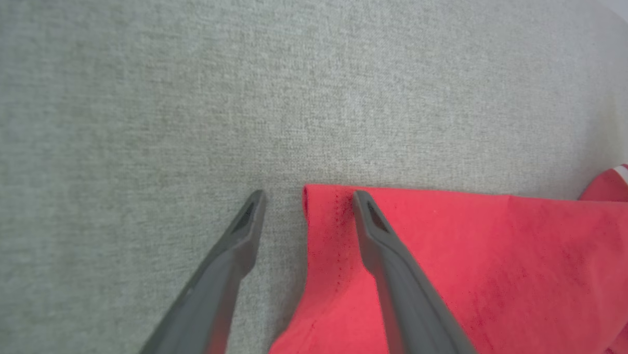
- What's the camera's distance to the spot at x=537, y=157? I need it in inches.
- 6.2 in
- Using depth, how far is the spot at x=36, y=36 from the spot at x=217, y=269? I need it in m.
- 0.082 m
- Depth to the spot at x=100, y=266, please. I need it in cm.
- 7.4 cm
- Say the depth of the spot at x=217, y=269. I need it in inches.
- 2.7 in
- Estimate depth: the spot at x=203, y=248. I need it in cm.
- 8.5 cm
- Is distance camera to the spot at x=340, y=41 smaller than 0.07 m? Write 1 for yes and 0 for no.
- 0
